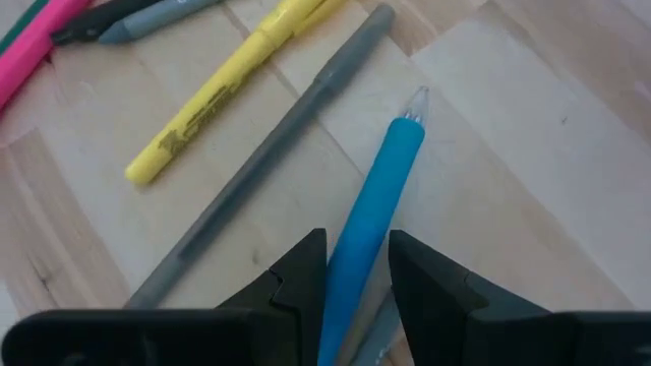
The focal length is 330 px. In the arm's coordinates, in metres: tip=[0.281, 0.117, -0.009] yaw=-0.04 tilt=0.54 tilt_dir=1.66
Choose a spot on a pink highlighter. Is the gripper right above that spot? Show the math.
Pink highlighter: pixel (27, 50)
Spot straight below the gripper: (359, 241)
Gap right in the picture ~ -0.136 m
Gap up in the picture ~ 0.078 m
Picture right, in the arm's axes = (cos(yaw), sin(yaw)) = (cos(-0.04), sin(-0.04)) = (0.999, -0.040)
Picture up, in the arm's axes = (-sin(yaw), cos(yaw)) = (0.040, 0.999)
Move = gap right * picture right + gap up * picture up = -0.136 * (0.999, -0.040) + 0.078 * (0.040, 0.999) = (-0.133, 0.083) m
Goal = tip + move = (0.281, 0.117) + (-0.133, 0.083) = (0.148, 0.200) m
Distance to move = sqrt((-0.133)**2 + 0.083**2) = 0.157 m
Lined up (within 0.02 m)? 0.157 >= 0.02, so no
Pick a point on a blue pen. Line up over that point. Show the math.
Blue pen: pixel (373, 207)
Spot straight below the gripper: (359, 241)
Gap right in the picture ~ 0.005 m
Gap up in the picture ~ 0.010 m
Picture right, in the arm's axes = (cos(yaw), sin(yaw)) = (cos(-0.04), sin(-0.04)) = (0.999, -0.040)
Picture up, in the arm's axes = (-sin(yaw), cos(yaw)) = (0.040, 0.999)
Move = gap right * picture right + gap up * picture up = 0.005 * (0.999, -0.040) + 0.010 * (0.040, 0.999) = (0.005, 0.010) m
Goal = tip + move = (0.281, 0.117) + (0.005, 0.010) = (0.286, 0.127) m
Distance to move = sqrt(0.005**2 + 0.010**2) = 0.011 m
Already lined up (within 0.02 m)? 0.011 < 0.02, so yes
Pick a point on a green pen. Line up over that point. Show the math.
Green pen: pixel (21, 24)
Spot straight below the gripper: (359, 241)
Gap right in the picture ~ -0.143 m
Gap up in the picture ~ 0.090 m
Picture right, in the arm's axes = (cos(yaw), sin(yaw)) = (cos(-0.04), sin(-0.04)) = (0.999, -0.040)
Picture up, in the arm's axes = (-sin(yaw), cos(yaw)) = (0.040, 0.999)
Move = gap right * picture right + gap up * picture up = -0.143 * (0.999, -0.040) + 0.090 * (0.040, 0.999) = (-0.139, 0.096) m
Goal = tip + move = (0.281, 0.117) + (-0.139, 0.096) = (0.142, 0.213) m
Distance to move = sqrt((-0.139)**2 + 0.096**2) = 0.169 m
Already lined up (within 0.02 m)? 0.169 >= 0.02, so no
